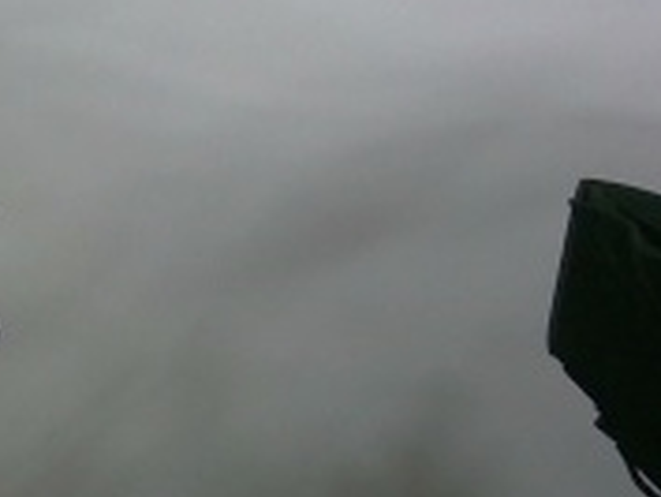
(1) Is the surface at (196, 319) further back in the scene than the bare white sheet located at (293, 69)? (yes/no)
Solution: No
